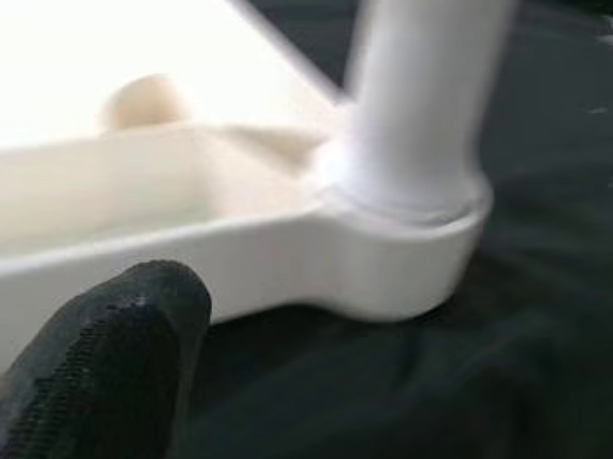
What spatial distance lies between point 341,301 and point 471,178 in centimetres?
6.3

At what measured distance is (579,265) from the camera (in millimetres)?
284

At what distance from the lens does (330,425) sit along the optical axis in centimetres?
21.1

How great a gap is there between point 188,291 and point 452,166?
6.21 inches

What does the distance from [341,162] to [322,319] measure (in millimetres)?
54

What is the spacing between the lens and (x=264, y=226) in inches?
9.16

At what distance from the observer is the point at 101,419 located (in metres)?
0.072

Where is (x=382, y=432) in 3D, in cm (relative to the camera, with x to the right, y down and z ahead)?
(2.3, 6.1, 21.4)

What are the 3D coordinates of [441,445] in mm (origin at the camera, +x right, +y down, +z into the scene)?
(44, 69, 226)

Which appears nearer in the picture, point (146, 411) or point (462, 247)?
point (146, 411)

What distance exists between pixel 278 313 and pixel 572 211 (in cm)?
15.6

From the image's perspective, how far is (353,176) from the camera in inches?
9.22

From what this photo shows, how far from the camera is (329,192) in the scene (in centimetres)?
23.8

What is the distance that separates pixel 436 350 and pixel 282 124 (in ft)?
0.336

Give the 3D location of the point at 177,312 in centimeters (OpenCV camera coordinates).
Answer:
(-1.6, 1.0, 9.0)

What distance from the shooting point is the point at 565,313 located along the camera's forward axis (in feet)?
0.852

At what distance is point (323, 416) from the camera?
213 mm

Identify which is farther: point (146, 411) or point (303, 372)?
point (303, 372)

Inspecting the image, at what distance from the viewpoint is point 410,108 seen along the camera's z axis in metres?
0.220
